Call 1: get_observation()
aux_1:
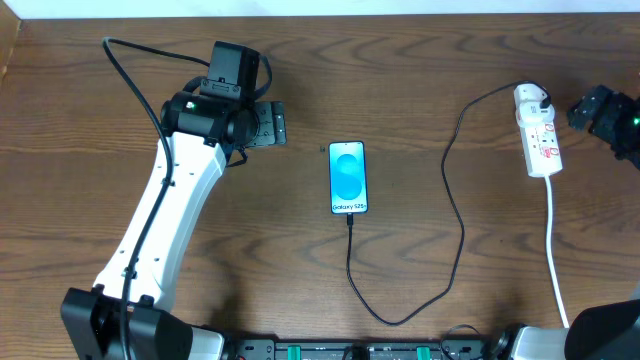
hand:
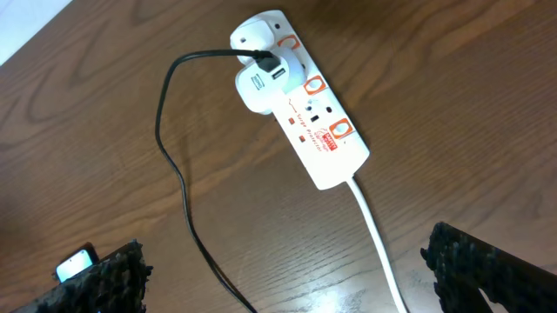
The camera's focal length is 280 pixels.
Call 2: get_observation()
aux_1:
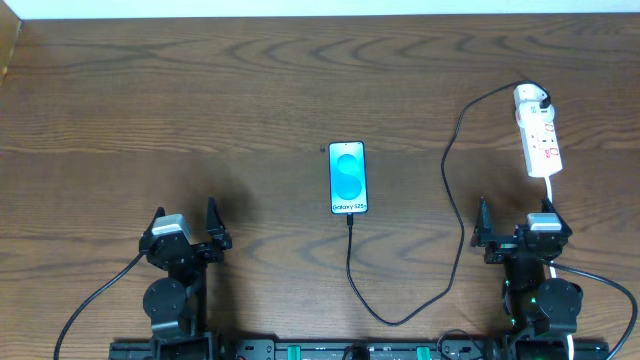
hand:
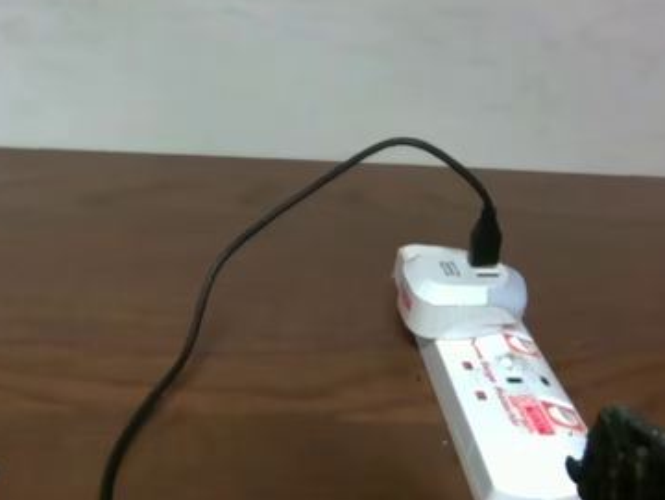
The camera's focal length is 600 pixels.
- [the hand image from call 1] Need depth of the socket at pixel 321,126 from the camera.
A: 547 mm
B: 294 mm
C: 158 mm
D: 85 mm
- B
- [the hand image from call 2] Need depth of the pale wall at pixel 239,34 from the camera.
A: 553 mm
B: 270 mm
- A
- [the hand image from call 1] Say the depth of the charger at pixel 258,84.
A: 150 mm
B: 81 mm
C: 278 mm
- C
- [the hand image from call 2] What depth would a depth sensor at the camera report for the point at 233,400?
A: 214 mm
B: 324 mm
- B
